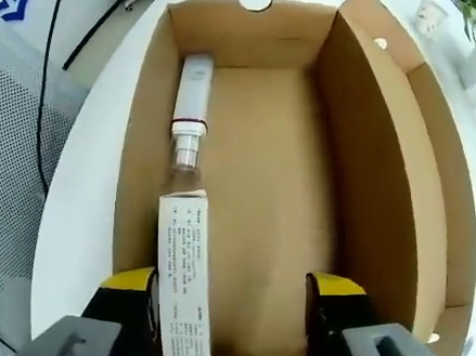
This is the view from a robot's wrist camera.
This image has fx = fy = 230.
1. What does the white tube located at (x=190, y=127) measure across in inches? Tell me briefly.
The real width of the white tube located at (x=190, y=127) is roughly 1.0in.
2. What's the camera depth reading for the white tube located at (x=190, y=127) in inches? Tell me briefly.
The estimated depth of the white tube located at (x=190, y=127) from the camera is 7.0in.
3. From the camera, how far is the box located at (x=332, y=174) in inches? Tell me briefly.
The box located at (x=332, y=174) has a depth from the camera of 7.6in.
